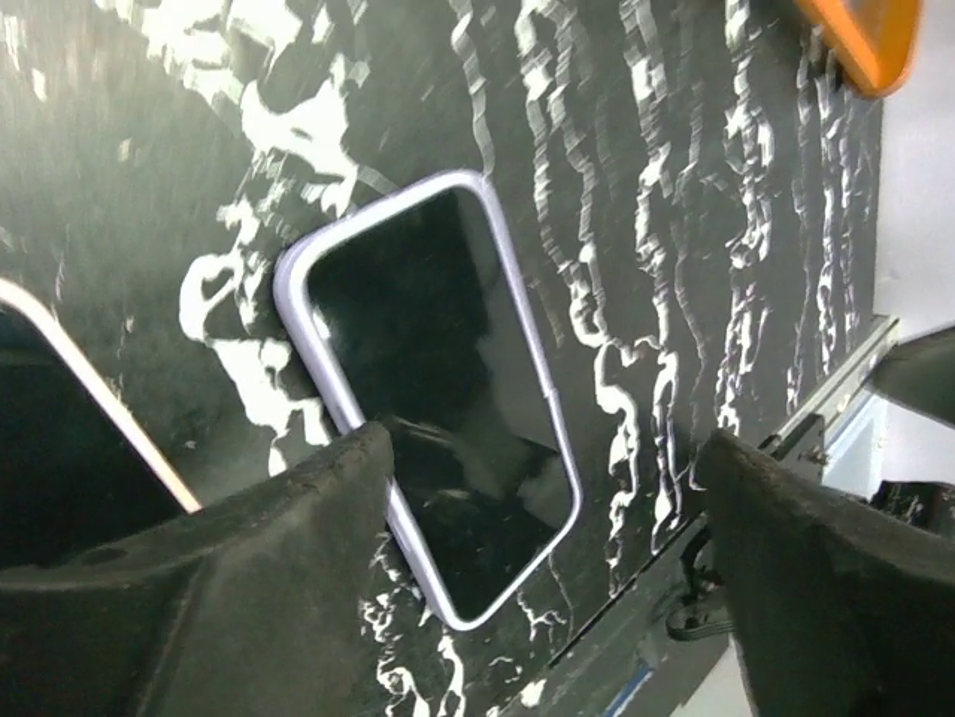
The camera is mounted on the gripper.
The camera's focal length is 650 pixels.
- Quick one: lateral offset from the jaws to the phone at <400, 290> (inches)?
- 1.7 in left
- How far forward of the tool tip is the phone at <400, 290>, along the tool axis (inches)?
- approx. 2.3 in
